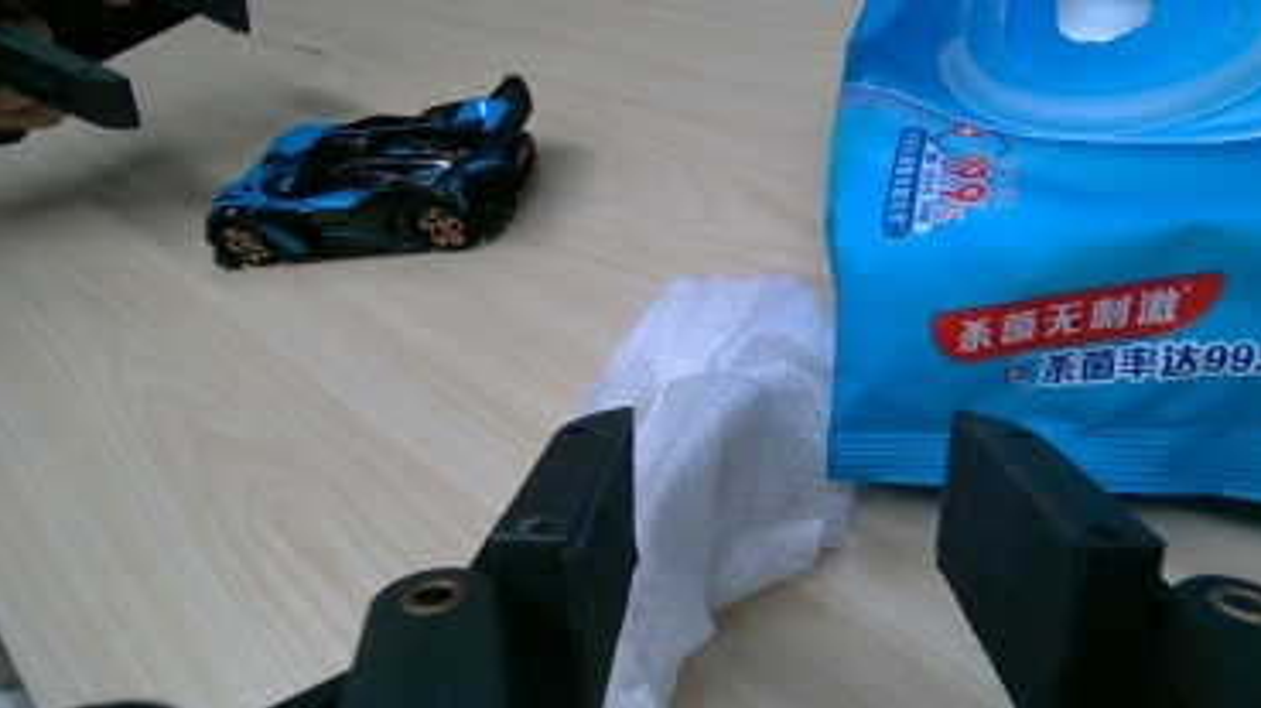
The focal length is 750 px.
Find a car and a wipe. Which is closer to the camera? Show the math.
Car: at (384, 182), depth ≈ 27.3 cm
Wipe: at (1167, 299), depth ≈ 13.8 cm
Comparison: 13.8 < 27.3
Answer: wipe
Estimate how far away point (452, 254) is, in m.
0.281
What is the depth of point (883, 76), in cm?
19.5
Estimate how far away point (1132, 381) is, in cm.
14.5
